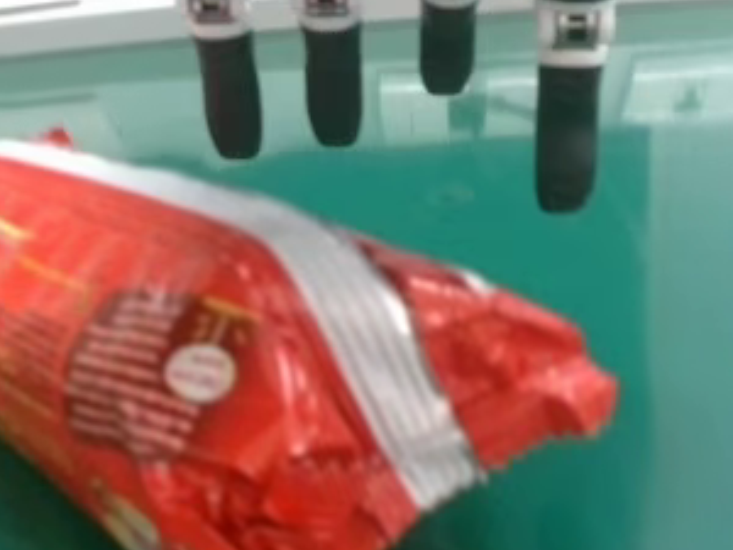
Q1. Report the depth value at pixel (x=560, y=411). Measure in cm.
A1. ~13.1 centimeters

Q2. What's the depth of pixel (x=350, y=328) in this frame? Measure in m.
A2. ~0.120 meters

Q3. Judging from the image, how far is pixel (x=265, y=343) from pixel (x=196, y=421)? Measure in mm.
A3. ~13 millimeters

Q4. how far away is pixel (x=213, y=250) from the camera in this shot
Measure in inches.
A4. ~4.8 inches

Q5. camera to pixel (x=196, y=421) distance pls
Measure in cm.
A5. ~11.1 centimeters

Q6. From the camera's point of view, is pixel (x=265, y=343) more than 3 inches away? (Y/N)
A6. Y

